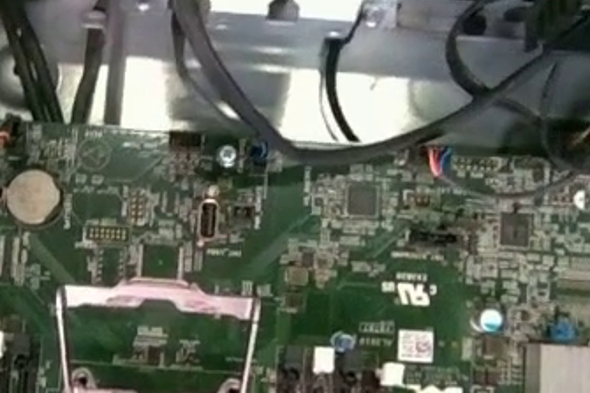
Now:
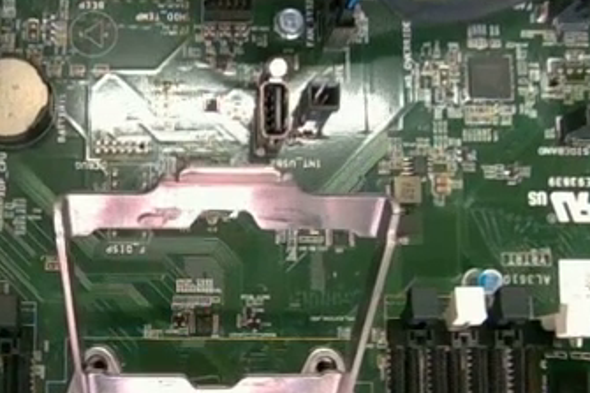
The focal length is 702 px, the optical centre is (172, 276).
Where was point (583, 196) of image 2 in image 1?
[420, 287]
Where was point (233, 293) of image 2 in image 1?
[175, 338]
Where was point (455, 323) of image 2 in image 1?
[314, 370]
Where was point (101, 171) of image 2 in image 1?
[92, 250]
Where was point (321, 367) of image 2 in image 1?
[230, 392]
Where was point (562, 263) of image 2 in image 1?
[401, 332]
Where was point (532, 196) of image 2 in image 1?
[385, 285]
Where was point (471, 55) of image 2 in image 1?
[351, 184]
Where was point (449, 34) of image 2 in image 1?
[337, 169]
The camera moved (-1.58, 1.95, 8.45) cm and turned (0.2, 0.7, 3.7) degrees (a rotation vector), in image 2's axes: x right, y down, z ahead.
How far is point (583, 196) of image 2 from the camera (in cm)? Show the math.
In image 1: (420, 287)
Lens distortion: small
Without the rotation = (420, 287) rotated by (-0.2, -0.7, -3.7) degrees = (411, 274)
Disparity in x = 411 - 583 = -172 px
Pixels from centre = 411 - 172 = 239 px
Depth = (focal length × move right - pixels from centre × move ahead) / disparity = (702 × (-1.58) - 239 × 8.45) / (-172) = (-1109.16 - 2019.55) / (-172) = -3128.71 / (-172) = 18.2 cm
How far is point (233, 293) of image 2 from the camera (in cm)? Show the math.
In image 1: (175, 338)
Lens distortion: small
Without the rotation = (175, 338) rotated by (-0.2, -0.7, -3.7) degrees = (171, 340)
Disparity in x = 171 - 233 = -62 px
Pixels from centre = 171 - 172 = -1 px
Depth = (focal length × move right - pixels from centre × move ahead) / disparity = (702 × (-1.58) - (-1) × 8.45) / (-62) = (-1109.16 - (-8.45)) / (-62) = -1100.71 / (-62) = 17.8 cm
